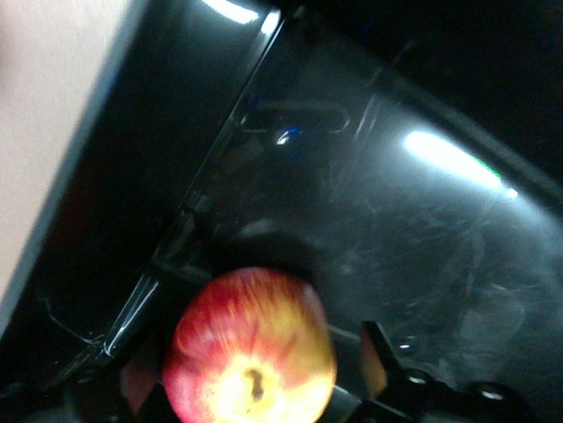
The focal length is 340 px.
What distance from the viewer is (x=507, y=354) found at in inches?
7.45

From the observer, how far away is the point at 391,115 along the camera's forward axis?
0.525ft

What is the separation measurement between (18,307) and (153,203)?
0.215ft

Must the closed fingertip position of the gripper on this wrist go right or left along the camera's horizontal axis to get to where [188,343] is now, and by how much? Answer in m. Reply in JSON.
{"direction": "left", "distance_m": 0.027}

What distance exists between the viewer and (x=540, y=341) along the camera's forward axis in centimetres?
18.6

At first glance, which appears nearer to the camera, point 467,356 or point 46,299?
point 46,299

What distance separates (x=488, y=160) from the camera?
163 millimetres

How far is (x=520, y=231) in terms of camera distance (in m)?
0.171

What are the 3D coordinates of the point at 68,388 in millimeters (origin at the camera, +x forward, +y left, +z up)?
(102, 65, -52)

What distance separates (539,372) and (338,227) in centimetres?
14.3

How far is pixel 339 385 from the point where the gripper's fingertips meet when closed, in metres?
0.071

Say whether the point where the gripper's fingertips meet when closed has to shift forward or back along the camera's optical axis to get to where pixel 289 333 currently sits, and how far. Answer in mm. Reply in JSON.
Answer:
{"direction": "back", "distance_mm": 35}

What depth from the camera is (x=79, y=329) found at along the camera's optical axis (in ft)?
0.553

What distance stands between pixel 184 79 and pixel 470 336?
196 mm

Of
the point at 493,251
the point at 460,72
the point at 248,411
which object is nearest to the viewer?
the point at 248,411

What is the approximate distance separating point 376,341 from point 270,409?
47mm

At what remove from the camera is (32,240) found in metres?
0.155

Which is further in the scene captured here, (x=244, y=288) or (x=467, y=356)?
(x=467, y=356)

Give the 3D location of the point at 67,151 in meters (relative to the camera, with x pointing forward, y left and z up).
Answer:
(0.170, 0.109, 0.032)

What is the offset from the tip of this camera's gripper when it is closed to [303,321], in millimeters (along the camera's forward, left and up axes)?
(-29, -18, 20)

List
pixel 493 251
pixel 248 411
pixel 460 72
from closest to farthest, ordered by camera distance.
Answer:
pixel 248 411
pixel 460 72
pixel 493 251

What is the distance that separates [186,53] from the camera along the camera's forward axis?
134 mm

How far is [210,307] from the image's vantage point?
0.451 ft

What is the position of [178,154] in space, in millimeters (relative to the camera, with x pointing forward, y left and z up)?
(158, 49, 28)

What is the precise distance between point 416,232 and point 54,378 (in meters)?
0.196

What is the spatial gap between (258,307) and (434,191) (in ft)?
0.336

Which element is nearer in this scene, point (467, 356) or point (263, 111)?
point (263, 111)
